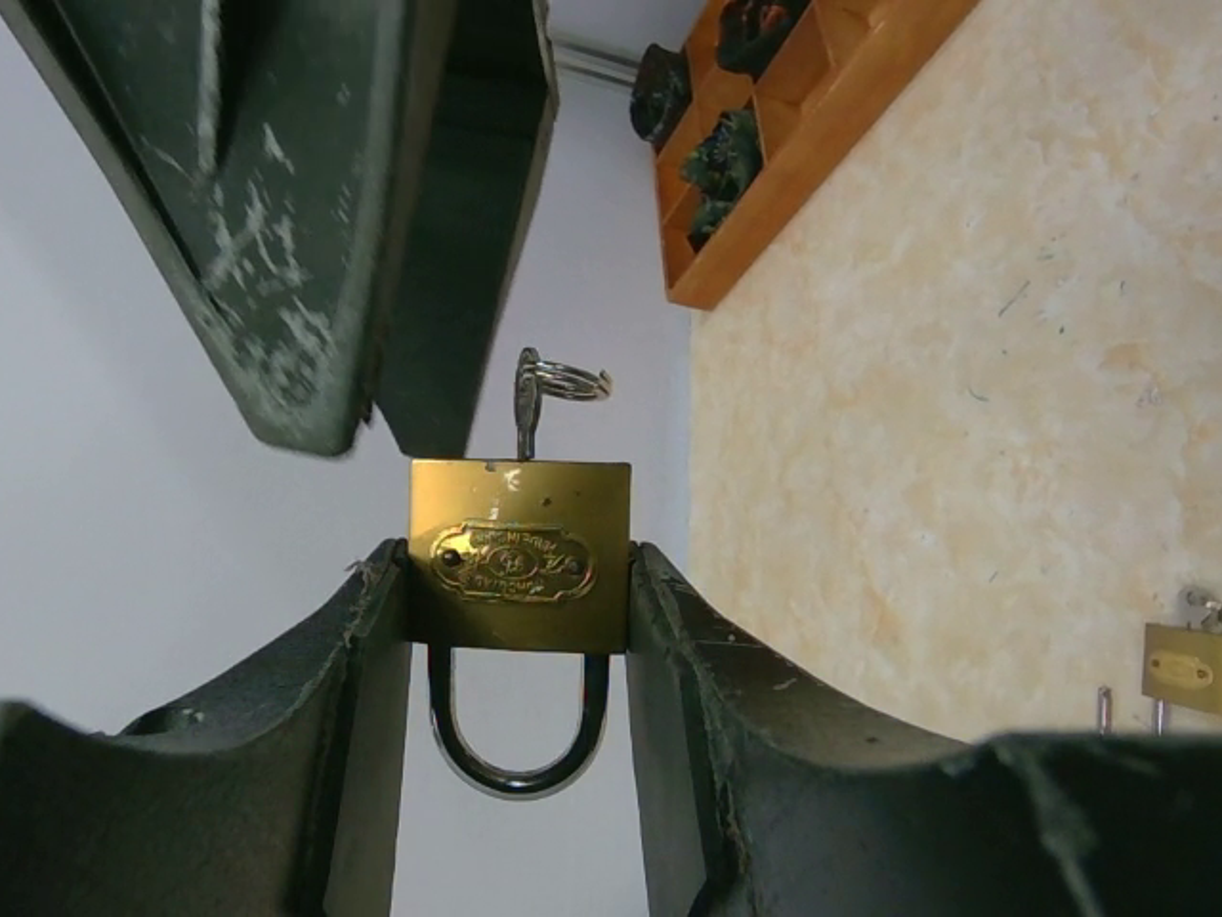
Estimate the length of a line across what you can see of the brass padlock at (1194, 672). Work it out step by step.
True span ~ 3.1 cm
Endpoints: (1189, 708), (1200, 631)
Apparent span = sqrt((1200 - 1189)**2 + (708 - 631)**2) = 78 px
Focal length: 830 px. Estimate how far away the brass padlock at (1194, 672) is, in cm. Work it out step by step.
Distance from the camera = focal length * true span / apparent span = 830 * 3.1 / 78 = 33.0 cm
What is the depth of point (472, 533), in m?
0.13
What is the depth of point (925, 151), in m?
0.53
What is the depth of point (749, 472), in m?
0.69
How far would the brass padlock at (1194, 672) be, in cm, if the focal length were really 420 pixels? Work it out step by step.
Distance from the camera = focal length * true span / apparent span = 420 * 3.1 / 78 = 16.7 cm
